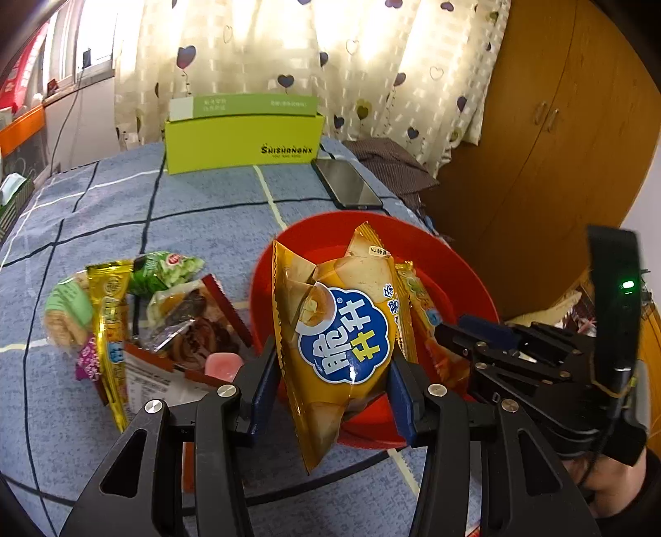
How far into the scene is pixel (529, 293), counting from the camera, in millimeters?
Close to 713 millimeters.
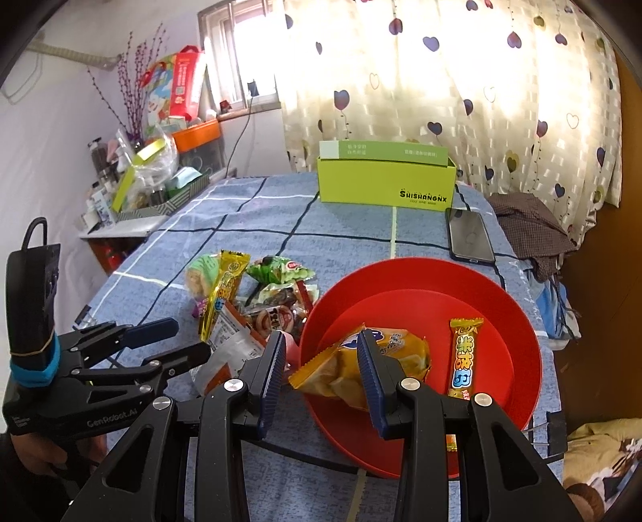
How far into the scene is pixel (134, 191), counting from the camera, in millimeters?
Close to 571 millimeters.
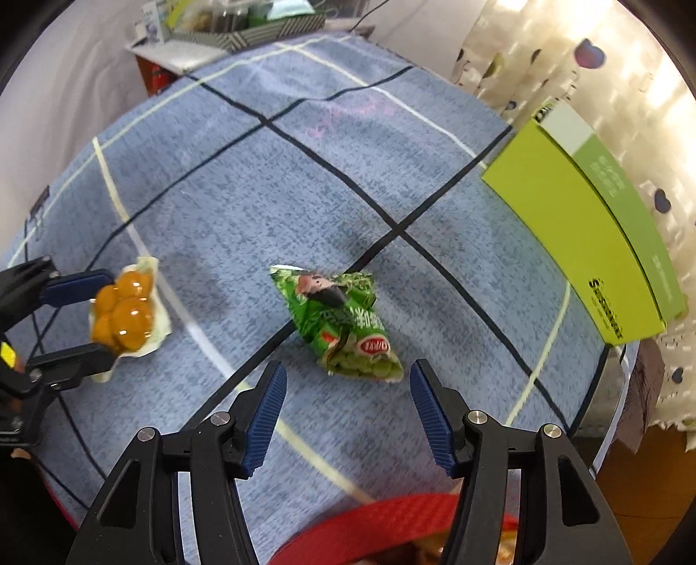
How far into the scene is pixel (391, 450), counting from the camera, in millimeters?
Close to 150 millimeters.
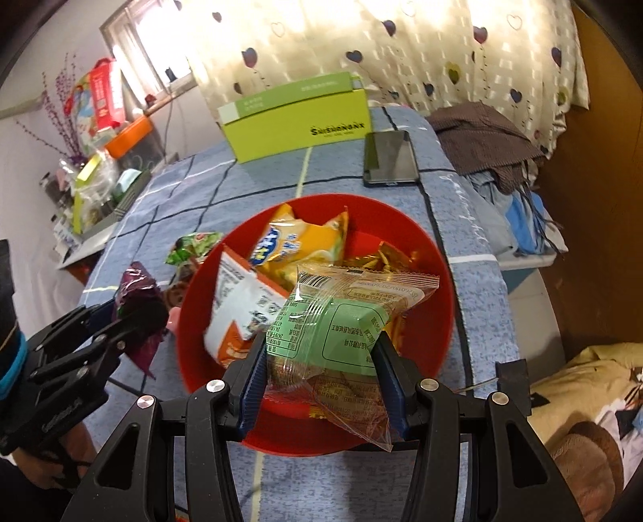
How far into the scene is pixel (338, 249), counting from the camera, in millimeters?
Close to 195 millimeters.
